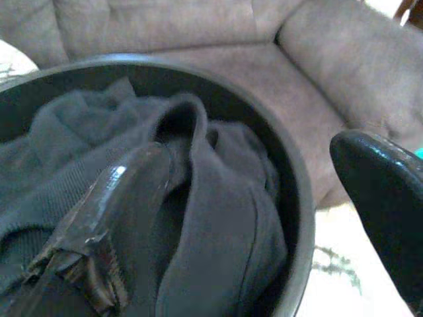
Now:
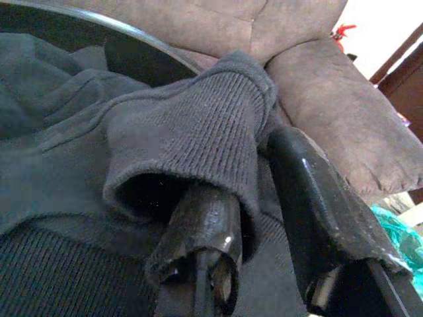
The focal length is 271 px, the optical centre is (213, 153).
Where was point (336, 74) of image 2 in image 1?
[350, 22]
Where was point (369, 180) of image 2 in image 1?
[410, 118]
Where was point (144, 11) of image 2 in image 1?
[149, 27]
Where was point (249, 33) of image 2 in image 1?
[251, 12]
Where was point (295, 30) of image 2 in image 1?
out of view
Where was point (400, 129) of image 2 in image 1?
out of view
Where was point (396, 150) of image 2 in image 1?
out of view
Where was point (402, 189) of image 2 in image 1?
out of view
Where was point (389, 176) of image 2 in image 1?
out of view
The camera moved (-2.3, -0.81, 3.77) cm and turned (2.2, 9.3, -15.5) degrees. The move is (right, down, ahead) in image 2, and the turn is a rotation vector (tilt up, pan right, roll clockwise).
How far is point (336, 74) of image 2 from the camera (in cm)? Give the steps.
In image 1: (350, 22)
Lens distortion: small
Corrected for the turn = (350, 22) rotated by (-2.2, -9.3, 15.5) degrees = (323, 75)
Parallax in x = 323 − 336 = -13 px
Pixels from centre = 323 − 213 = 110 px
Depth = (focal length × move right − pixels from centre × move ahead) / parallax = (271 × (-2.3) − 110 × 3.77) / (-13) = (-623.3 − 414.7) / (-13) = -1038 / (-13) = 79.8 cm
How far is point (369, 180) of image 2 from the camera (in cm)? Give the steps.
In image 1: (410, 118)
Lens distortion: small
Corrected for the turn = (410, 118) rotated by (-2.2, -9.3, 15.5) degrees = (350, 174)
Parallax in x = 350 − 369 = -19 px
Pixels from centre = 350 − 213 = 137 px
Depth = (focal length × move right − pixels from centre × move ahead) / parallax = (271 × (-2.3) − 137 × 3.77) / (-19) = (-623.3 − 516.49) / (-19) = -1139.79 / (-19) = 60.0 cm
